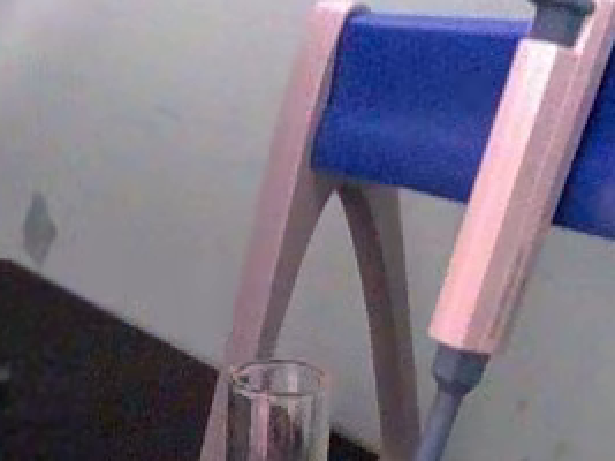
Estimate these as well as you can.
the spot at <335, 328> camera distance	0.59 metres
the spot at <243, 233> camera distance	0.65 metres
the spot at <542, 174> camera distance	0.30 metres
